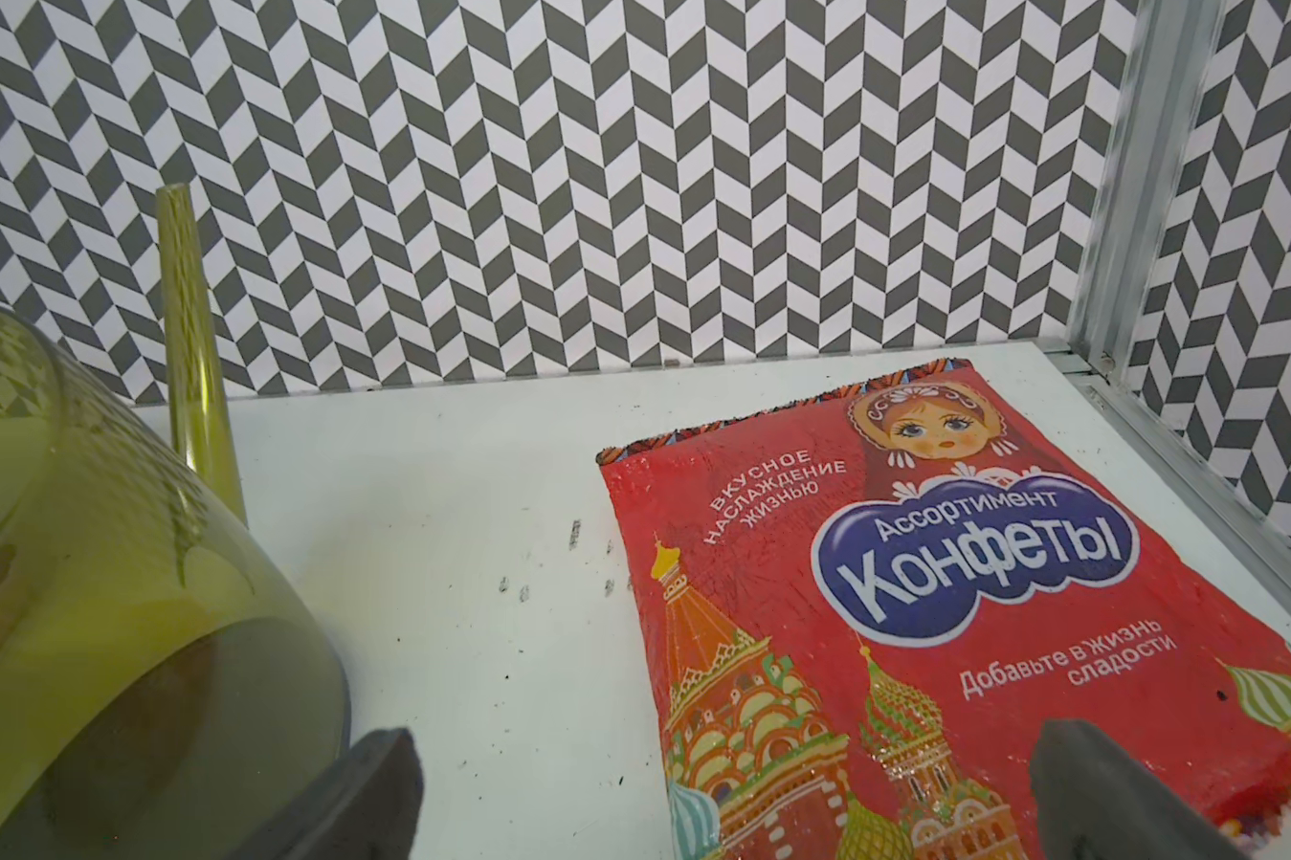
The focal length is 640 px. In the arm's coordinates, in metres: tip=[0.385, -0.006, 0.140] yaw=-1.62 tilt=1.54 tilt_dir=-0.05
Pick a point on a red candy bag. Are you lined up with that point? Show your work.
Red candy bag: pixel (903, 594)
Spot straight below the gripper: below the image
Offset right in the image ≈ 0.065 m
Offset up in the image ≈ 0.104 m
Image right, in the arm's axes = (cos(yaw), sin(yaw)) = (cos(-1.62), sin(-1.62)) = (-0.049, -0.999)
Image up, in the arm's axes = (-sin(yaw), cos(yaw)) = (0.999, -0.049)
Move = offset right × image right + offset up × image up = 0.065 × (-0.049, -0.999) + 0.104 × (0.999, -0.049) = (0.101, -0.070) m
New position = tip + move = (0.385, -0.006) + (0.101, -0.070) = (0.486, -0.076) m
Distance to move = √(0.101² + (-0.070)²) = 0.123 m
Lined up (within 0.02 m)? 0.123 ≥ 0.02, so no
